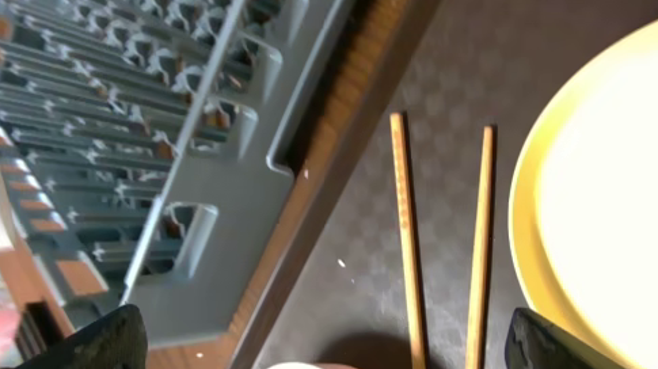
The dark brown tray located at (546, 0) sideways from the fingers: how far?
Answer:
Right by 12.2 cm.
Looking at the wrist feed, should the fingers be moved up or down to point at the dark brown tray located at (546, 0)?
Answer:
Up.
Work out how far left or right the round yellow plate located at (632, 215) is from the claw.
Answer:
Right by 14.6 cm.
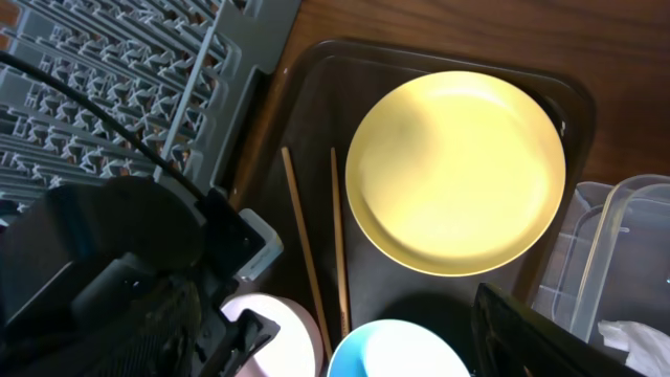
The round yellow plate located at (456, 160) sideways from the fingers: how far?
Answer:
Right by 11.5 cm.
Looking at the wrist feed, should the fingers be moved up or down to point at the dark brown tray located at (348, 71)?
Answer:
Up.
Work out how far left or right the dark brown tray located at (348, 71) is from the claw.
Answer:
Right by 1.5 cm.
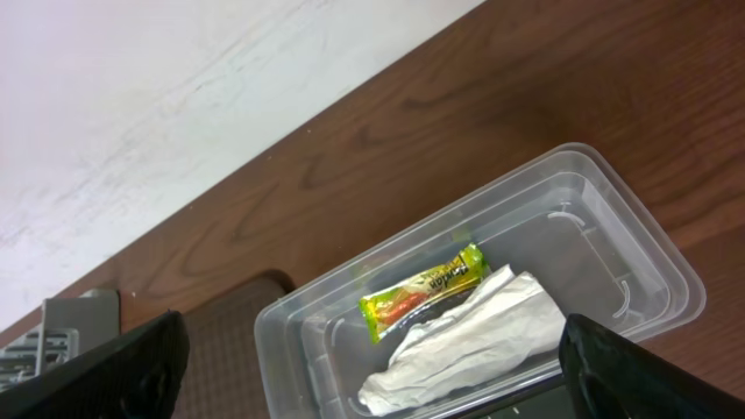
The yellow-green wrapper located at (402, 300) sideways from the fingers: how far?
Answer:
Right by 3.0 cm.
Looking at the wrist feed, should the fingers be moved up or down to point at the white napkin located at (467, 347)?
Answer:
Down.
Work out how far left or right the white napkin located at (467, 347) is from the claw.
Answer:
Right by 8.4 cm.
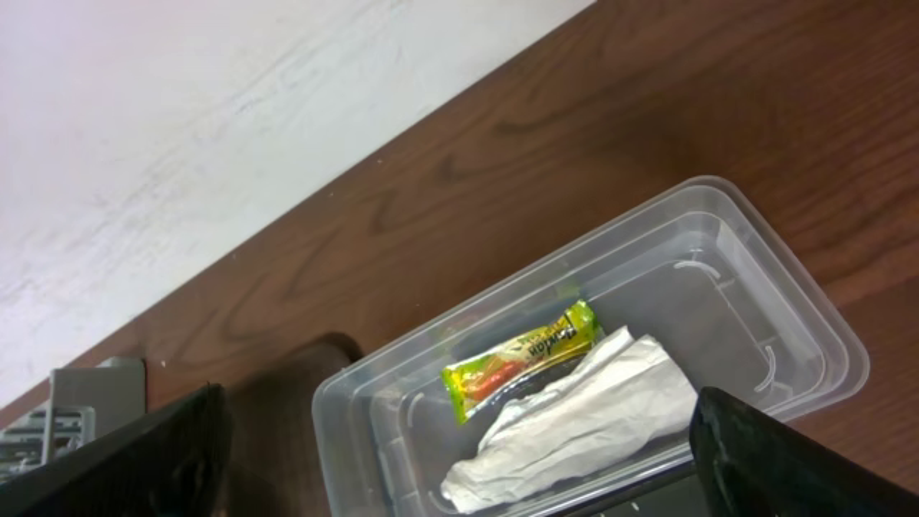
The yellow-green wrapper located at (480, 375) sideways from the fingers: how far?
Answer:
Right by 1.8 cm.
